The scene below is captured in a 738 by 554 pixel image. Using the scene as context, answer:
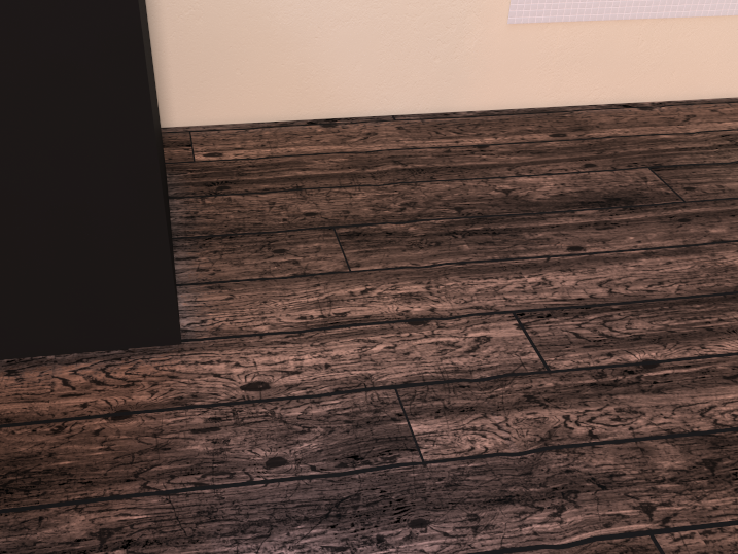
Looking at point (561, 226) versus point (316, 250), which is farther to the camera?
point (561, 226)

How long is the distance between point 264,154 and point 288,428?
3.73ft

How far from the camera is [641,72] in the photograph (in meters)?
2.89

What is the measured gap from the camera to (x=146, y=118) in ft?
4.84

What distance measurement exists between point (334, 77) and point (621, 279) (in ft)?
3.61

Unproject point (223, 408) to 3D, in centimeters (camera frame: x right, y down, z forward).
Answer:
(-26, 23, 161)

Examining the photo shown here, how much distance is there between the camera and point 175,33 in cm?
252

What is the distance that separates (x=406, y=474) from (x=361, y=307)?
1.61 feet

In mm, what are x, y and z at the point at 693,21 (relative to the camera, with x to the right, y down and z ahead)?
(971, -763, 2828)

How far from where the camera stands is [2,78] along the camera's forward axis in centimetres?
139

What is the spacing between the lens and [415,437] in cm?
156

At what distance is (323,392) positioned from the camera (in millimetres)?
1655

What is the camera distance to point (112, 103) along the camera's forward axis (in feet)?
4.75

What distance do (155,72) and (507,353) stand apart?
1.37 m

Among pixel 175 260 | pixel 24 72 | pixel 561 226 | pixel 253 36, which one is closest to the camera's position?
pixel 24 72

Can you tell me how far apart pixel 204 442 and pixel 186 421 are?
0.21 feet

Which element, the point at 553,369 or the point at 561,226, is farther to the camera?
the point at 561,226

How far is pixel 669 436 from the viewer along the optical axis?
62.7 inches

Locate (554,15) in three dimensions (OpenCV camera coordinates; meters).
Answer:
(0.54, -0.75, 2.72)

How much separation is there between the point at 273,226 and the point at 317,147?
470 mm

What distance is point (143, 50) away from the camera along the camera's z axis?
1412mm

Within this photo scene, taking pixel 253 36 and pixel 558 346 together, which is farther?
pixel 253 36

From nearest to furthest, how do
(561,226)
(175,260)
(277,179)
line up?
1. (175,260)
2. (561,226)
3. (277,179)
